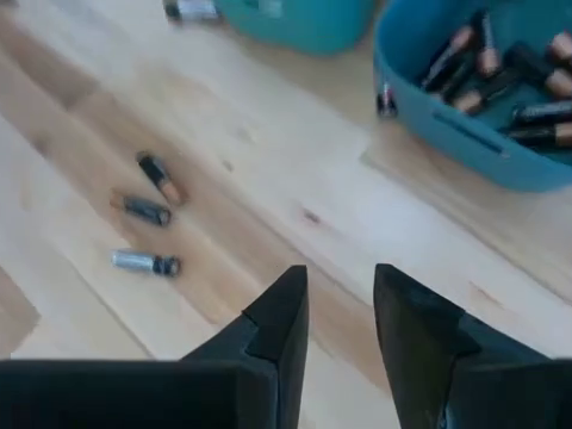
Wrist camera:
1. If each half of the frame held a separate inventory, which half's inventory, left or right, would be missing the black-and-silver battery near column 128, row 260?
right
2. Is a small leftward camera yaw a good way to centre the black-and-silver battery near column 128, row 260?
yes
